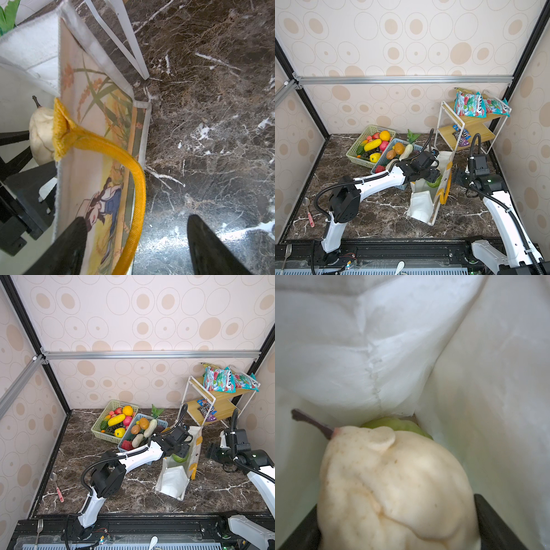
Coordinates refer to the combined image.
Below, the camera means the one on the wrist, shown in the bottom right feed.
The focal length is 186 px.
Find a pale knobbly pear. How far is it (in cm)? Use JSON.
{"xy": [390, 478], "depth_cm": 6.8}
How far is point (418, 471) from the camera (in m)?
0.072
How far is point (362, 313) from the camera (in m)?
0.054
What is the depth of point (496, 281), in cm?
6.3
